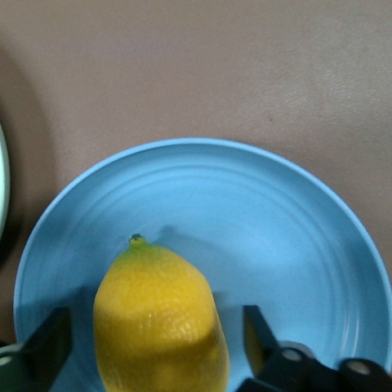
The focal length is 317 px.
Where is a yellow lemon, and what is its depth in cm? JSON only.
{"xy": [160, 323], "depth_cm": 13.1}
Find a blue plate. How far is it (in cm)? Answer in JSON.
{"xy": [300, 237], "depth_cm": 15.9}
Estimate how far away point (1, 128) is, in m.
0.167
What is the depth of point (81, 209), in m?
0.166
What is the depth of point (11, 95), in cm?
17.7
